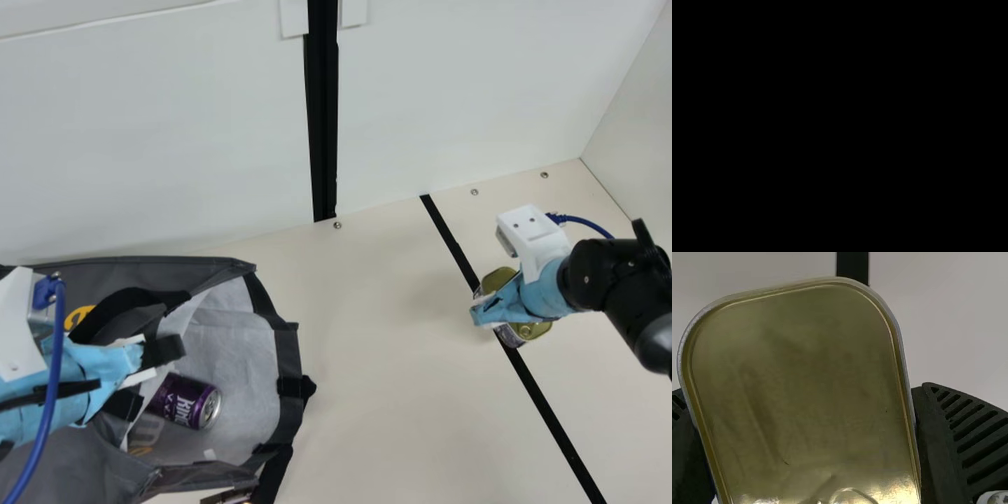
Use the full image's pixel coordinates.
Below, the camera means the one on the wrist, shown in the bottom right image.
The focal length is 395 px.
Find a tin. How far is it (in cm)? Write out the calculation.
Location: (797, 387)
Edges: (710, 468), (914, 434)
Size in the image = sqrt((914 - 710)^2 + (468 - 434)^2) = 207 px
Real size ≈ 5.1 cm
Depth = focal length * real size / size in the image = 395 * 5.1 / 207 = 9.7 cm
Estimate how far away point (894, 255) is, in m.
0.22
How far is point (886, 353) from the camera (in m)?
0.10
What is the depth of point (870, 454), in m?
0.10
